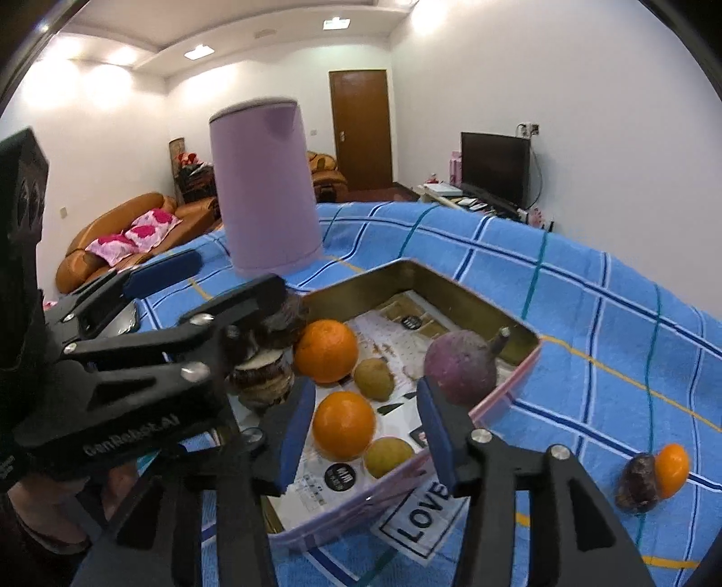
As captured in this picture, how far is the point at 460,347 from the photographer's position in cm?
15.5

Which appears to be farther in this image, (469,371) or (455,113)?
(455,113)

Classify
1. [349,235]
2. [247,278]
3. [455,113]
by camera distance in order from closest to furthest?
1. [247,278]
2. [349,235]
3. [455,113]

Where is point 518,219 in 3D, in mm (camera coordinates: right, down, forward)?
(875, -523, 1342)

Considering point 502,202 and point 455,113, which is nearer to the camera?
point 502,202

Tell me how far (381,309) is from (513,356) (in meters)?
0.129

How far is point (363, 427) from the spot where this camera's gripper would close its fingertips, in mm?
30

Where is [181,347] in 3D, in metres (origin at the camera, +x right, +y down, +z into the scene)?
(-0.055, 0.011, 0.070)

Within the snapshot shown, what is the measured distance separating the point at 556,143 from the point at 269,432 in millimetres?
1750

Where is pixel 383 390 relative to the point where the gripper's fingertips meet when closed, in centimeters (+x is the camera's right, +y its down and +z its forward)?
(1.1, 1.6, 4.8)

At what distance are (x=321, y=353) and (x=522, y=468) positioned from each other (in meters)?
0.143

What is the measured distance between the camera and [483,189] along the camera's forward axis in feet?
5.612

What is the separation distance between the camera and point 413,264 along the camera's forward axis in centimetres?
25.1

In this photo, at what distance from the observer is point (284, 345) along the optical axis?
17.8 centimetres

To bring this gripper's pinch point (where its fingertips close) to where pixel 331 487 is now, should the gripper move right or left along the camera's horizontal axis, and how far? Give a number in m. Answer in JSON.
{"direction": "left", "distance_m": 0.020}

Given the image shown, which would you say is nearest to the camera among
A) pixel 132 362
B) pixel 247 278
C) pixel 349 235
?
pixel 132 362

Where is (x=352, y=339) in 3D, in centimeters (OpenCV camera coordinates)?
(-0.8, 2.0, 19.5)

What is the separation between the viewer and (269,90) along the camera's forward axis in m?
2.956

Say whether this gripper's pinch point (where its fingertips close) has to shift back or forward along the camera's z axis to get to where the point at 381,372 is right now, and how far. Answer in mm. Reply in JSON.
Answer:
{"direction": "forward", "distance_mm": 51}

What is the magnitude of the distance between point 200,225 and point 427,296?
2.900 metres

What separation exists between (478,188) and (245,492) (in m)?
2.136

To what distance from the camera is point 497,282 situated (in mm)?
262

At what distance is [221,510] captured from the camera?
0.045 meters

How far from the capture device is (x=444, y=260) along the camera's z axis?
29.4 centimetres

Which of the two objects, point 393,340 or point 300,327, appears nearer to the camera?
point 300,327

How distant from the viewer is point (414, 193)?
3.747 metres

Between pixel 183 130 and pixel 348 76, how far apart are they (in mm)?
2676
